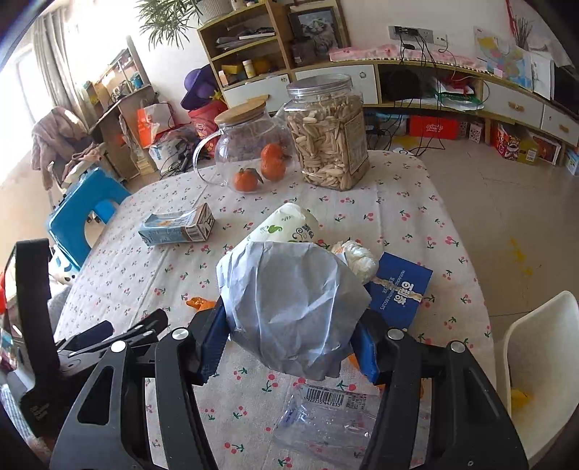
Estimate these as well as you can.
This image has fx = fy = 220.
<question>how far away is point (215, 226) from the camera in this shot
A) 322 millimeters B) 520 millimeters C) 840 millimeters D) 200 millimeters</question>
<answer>A</answer>
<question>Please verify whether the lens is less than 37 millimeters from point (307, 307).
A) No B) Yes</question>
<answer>A</answer>
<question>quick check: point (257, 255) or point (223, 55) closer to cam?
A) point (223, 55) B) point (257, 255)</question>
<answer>B</answer>
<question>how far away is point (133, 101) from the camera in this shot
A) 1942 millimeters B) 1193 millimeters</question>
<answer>B</answer>
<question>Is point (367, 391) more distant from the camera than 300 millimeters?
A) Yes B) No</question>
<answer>B</answer>
